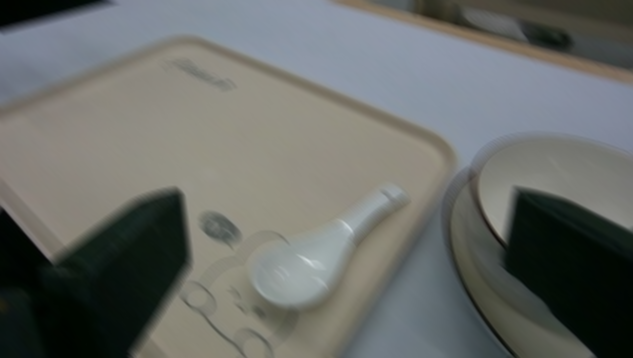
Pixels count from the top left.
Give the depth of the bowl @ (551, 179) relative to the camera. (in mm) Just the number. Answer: 196
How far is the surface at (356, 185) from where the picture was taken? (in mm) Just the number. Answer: 255
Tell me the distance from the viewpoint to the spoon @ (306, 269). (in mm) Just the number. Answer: 201
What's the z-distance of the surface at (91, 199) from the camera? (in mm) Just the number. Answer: 243
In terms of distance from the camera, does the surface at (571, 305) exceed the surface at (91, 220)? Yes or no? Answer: no
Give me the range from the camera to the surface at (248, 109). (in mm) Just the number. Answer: 323
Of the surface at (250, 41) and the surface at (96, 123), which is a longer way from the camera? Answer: surface at (250, 41)
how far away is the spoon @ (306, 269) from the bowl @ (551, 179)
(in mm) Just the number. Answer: 159
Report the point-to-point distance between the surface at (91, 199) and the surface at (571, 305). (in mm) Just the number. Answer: 283
